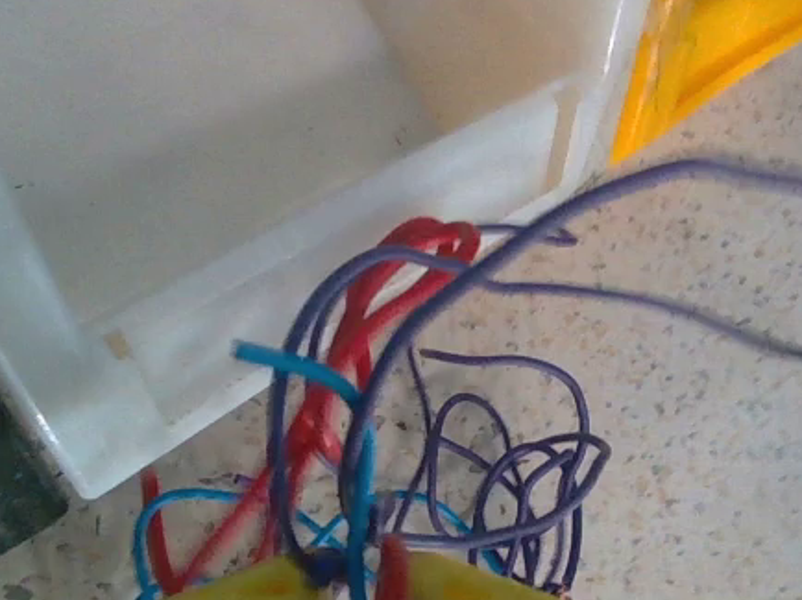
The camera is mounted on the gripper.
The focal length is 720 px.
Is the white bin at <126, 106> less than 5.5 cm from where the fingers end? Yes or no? No.
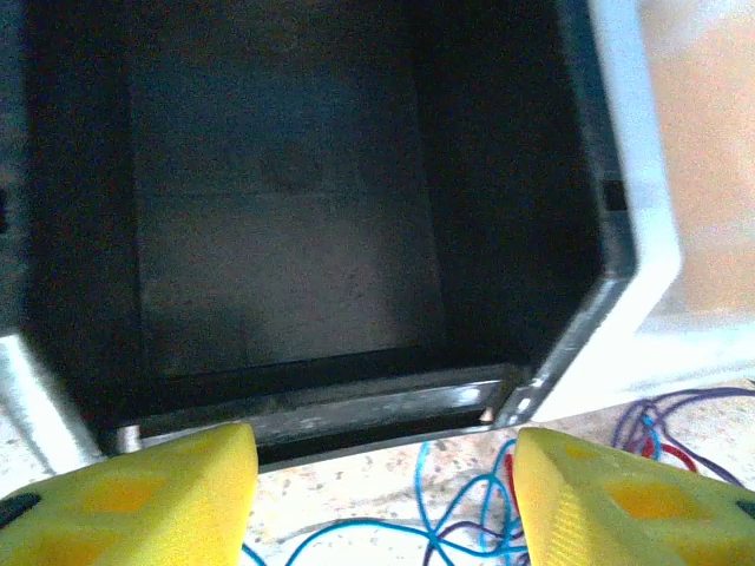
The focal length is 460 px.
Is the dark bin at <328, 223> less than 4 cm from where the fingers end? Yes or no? No.
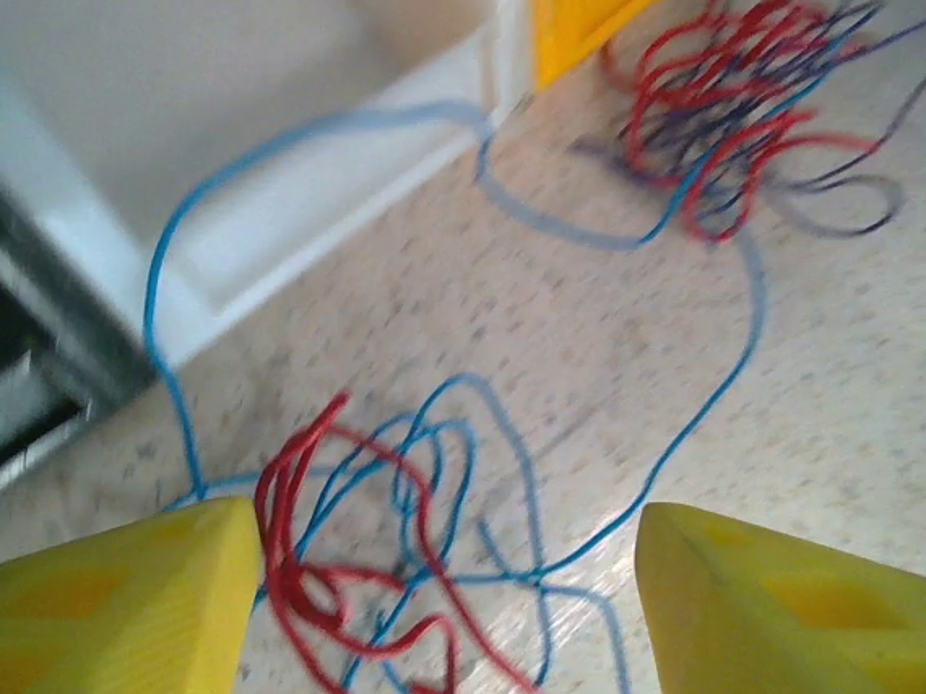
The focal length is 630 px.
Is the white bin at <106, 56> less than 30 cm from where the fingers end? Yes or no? Yes.
